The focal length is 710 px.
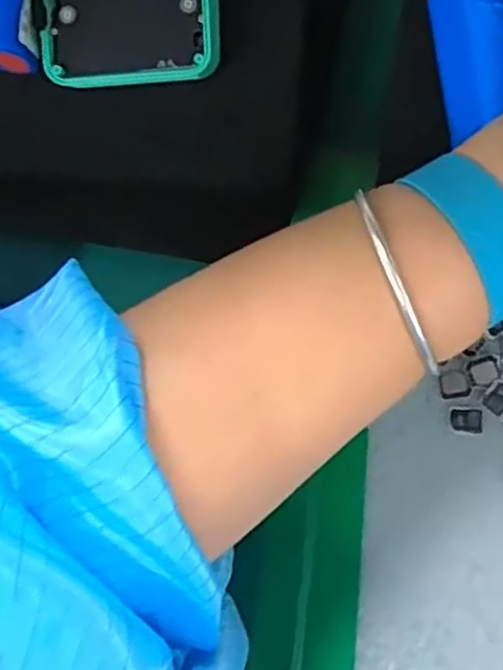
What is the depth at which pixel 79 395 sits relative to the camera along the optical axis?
0.178 m

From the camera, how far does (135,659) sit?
175 millimetres

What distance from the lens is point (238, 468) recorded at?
20.4 centimetres

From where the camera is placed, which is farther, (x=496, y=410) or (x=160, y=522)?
(x=496, y=410)

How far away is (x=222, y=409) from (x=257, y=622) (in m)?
0.167

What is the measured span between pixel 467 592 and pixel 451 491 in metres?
0.040

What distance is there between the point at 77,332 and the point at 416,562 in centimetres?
19.2

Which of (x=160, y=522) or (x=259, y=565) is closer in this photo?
(x=160, y=522)

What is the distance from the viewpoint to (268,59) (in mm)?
308

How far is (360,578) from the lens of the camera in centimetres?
31.6

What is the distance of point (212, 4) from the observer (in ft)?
0.951

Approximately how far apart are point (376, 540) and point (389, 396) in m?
0.118

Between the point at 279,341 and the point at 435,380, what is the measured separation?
141mm

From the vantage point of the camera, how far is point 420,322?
208 millimetres

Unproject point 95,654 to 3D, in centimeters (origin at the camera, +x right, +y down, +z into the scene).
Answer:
(-3.3, 6.9, 17.2)

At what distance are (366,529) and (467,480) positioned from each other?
0.161 feet

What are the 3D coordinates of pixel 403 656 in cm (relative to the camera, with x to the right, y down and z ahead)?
(6.5, 13.2, 30.7)

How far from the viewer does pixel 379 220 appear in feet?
0.673

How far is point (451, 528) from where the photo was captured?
30.8 cm

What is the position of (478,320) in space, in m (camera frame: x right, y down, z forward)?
(0.071, -0.005, 0.214)
